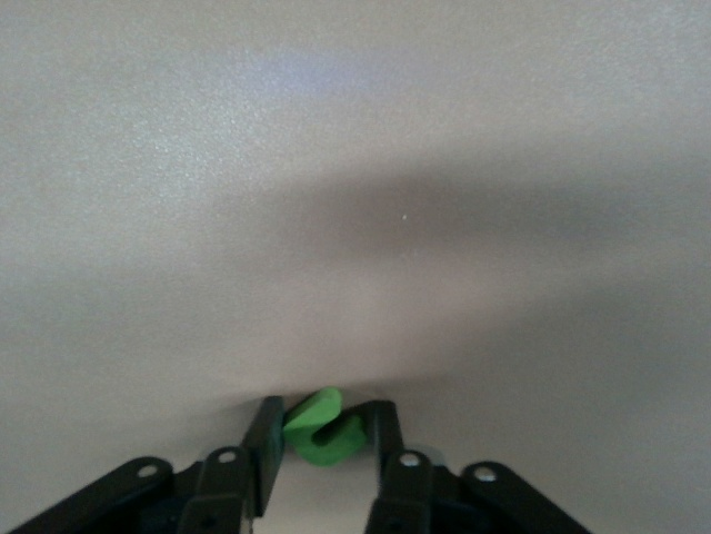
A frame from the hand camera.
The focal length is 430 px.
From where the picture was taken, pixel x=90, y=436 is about 6.4 inches away.
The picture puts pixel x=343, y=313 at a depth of 5.9 inches.
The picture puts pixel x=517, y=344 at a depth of 5.9 inches.
